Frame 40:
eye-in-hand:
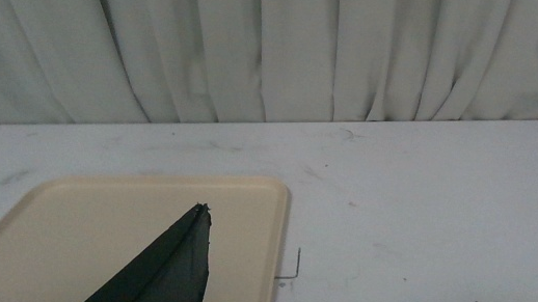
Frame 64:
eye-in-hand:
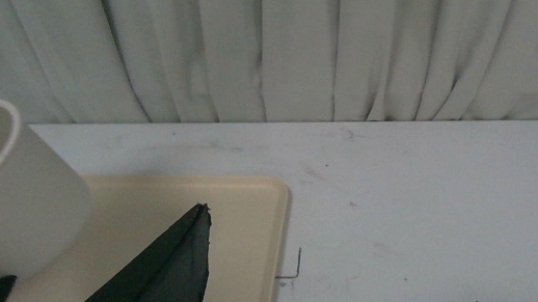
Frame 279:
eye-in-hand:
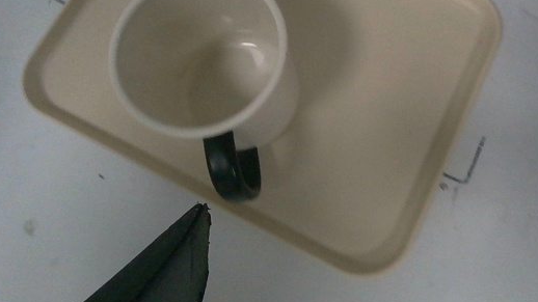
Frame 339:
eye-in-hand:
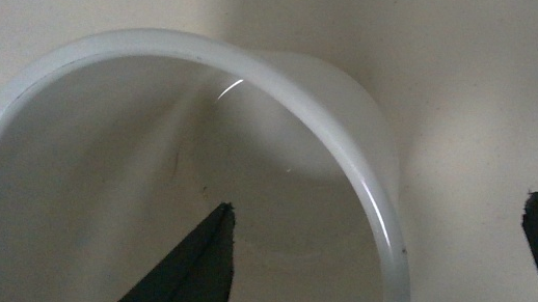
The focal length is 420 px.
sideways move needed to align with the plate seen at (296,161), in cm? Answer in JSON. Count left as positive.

{"left_cm": 2.0}

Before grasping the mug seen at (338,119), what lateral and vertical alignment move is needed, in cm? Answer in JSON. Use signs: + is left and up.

{"left_cm": 0.6, "up_cm": 3.1}

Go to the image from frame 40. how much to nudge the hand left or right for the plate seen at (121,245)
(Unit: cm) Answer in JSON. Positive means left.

{"left_cm": 22.5}

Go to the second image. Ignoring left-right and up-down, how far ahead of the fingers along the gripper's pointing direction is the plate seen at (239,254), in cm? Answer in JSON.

{"estimate_cm": 21.2}

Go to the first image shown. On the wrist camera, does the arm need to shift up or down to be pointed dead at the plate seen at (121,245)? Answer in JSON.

{"estimate": "down"}

